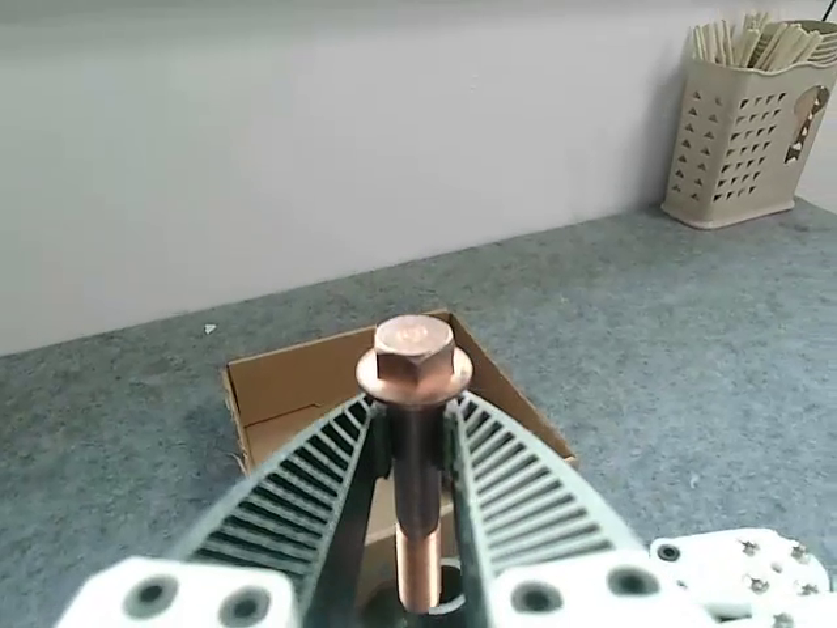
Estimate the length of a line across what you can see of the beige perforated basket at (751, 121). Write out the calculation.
Physical span ≈ 15.8 cm
Edge pixels: (733, 223), (762, 73)
Span in the image = √((762 - 733)² + (223 - 73)²) = 153 px
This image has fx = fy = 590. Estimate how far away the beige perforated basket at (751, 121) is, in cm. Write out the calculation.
Depth = focal length × physical span / span in the image = 590 × 15.8 / 153 = 60.9 cm
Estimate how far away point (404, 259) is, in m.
0.568
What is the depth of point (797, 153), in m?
0.624
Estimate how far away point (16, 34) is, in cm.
35.1
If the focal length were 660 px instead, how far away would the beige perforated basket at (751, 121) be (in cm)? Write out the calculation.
Depth = focal length × physical span / span in the image = 660 × 15.8 / 153 = 68.2 cm
